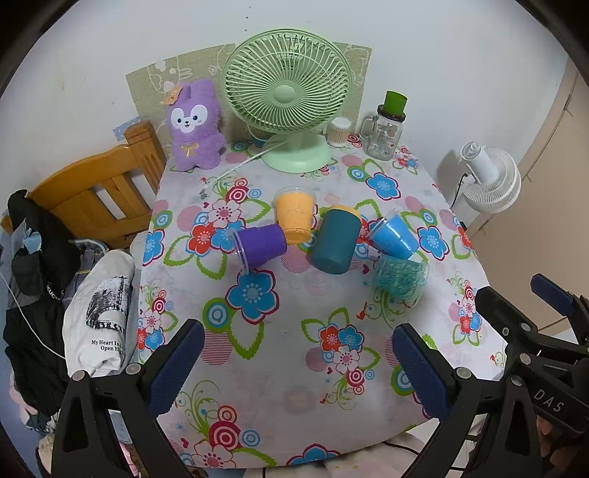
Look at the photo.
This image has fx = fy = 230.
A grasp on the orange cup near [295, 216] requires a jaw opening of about 6.2cm.
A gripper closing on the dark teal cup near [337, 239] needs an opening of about 6.7cm.
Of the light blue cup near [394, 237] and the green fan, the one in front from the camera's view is the green fan.
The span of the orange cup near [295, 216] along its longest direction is 9.3cm.
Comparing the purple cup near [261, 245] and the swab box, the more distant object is the swab box.
